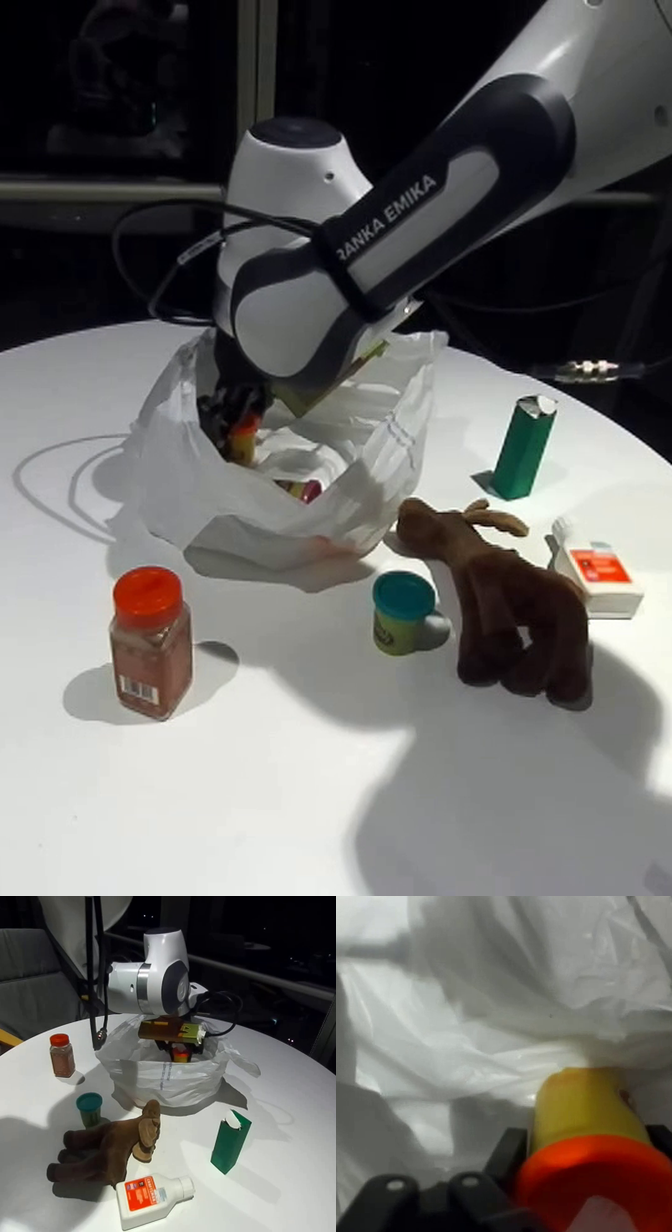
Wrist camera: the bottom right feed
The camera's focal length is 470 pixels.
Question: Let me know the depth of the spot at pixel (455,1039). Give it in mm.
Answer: 177 millimeters

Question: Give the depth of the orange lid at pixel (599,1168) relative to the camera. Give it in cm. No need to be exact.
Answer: 13 centimeters

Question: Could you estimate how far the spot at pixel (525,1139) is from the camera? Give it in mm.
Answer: 156 millimeters

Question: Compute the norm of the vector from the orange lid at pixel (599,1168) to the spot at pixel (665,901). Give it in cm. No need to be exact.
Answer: 8 centimeters

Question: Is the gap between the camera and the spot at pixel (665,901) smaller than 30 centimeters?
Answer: yes

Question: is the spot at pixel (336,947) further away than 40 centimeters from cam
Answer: no

